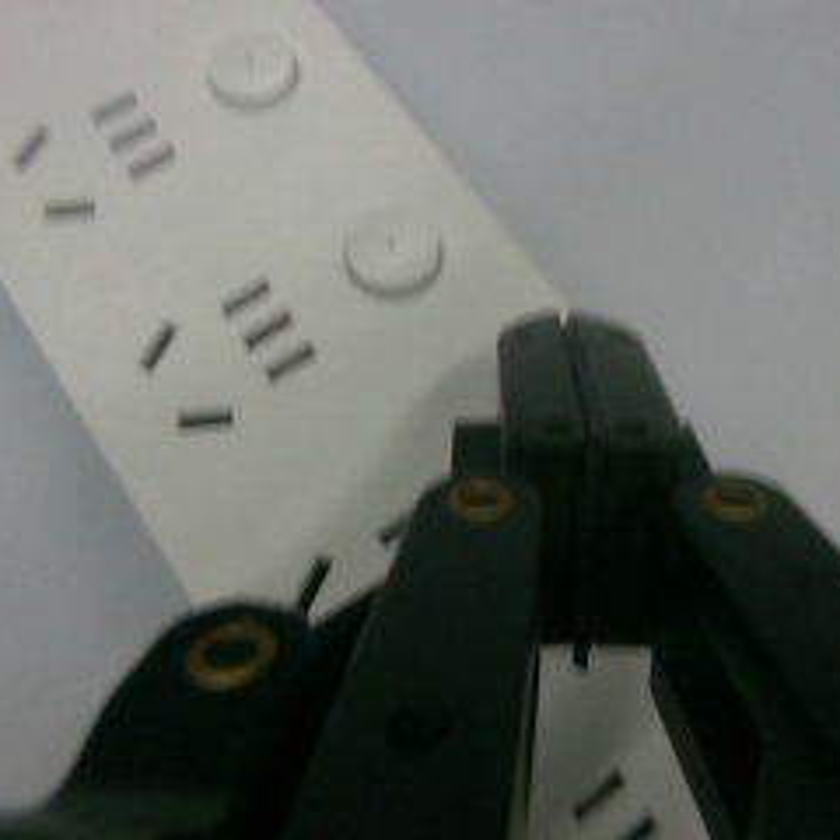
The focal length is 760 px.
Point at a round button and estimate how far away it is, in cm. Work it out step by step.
Location: (250, 64)
Opposite edges: (208, 70), (295, 70)
Apparent span = 295 − 208 = 87 px
Real span ≈ 1.4 cm
Distance = focal length × real span / apparent span = 760 × 1.4 / 87 = 12.2 cm
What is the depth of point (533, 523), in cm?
7.2
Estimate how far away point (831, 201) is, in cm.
15.8
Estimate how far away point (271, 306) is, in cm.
11.1
